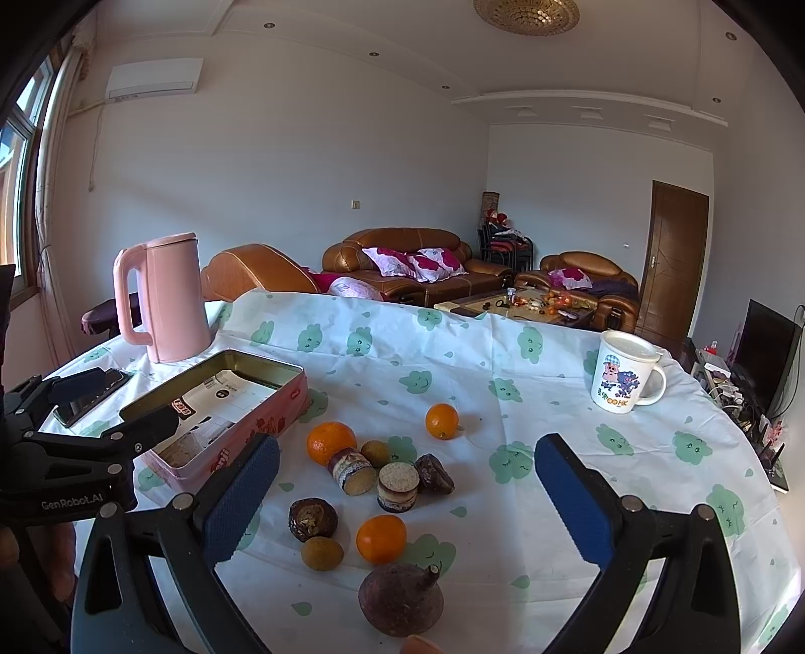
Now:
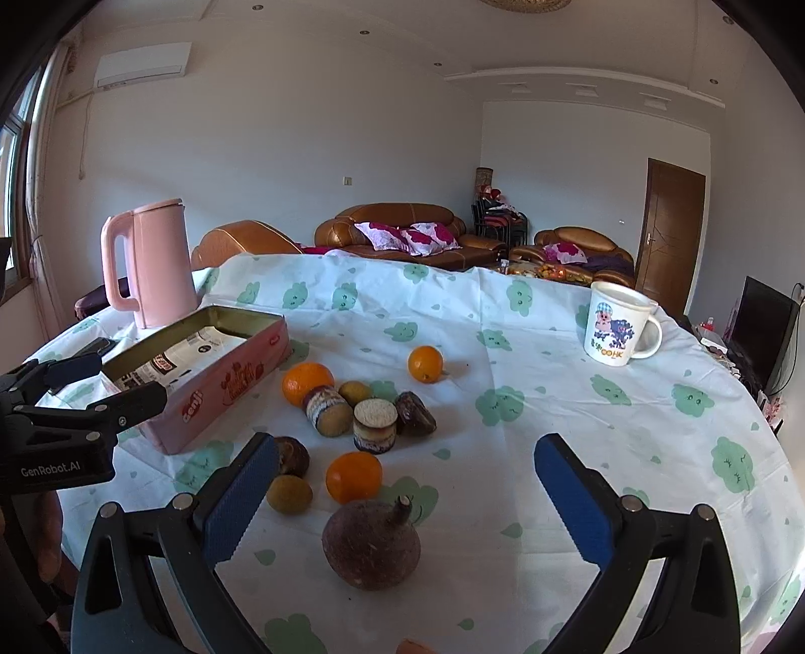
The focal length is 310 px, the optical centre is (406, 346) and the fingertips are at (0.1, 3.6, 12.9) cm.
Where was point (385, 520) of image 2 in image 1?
[416, 584]
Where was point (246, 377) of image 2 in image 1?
[269, 431]
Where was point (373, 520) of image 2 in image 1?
[405, 584]
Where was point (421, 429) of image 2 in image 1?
[440, 491]
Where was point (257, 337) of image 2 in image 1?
[279, 392]
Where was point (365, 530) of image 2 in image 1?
[399, 593]
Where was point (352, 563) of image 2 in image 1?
[388, 618]
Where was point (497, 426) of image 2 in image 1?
[509, 483]
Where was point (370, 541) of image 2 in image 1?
[404, 602]
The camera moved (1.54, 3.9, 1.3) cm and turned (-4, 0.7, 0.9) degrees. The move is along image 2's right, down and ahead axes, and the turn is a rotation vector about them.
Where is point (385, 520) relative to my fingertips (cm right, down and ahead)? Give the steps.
Same point in image 1: (416, 584)
Lens distortion: too large to triangulate
Depth by eye ≈ 12.7 cm
Right of the camera ≈ -1.0 cm
Down from the camera ≈ 8.1 cm
From the fingertips = (right, down, depth) - fingertips = (-1.0, 8.1, 12.7) - (0.1, 3.6, 12.9) = (-1.1, 4.5, -0.2) cm
Between the fingers? no
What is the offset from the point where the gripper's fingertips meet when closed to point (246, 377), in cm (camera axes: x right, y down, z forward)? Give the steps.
Same point in image 1: (269, 431)
Lens distortion: too large to triangulate
Depth by eye ≈ 27.7 cm
Right of the camera ≈ -15.8 cm
Down from the camera ≈ 3.1 cm
From the fingertips = (right, down, depth) - fingertips = (-15.8, 3.1, 27.7) - (0.1, 3.6, 12.9) = (-15.9, -0.5, 14.8) cm
Between the fingers? no
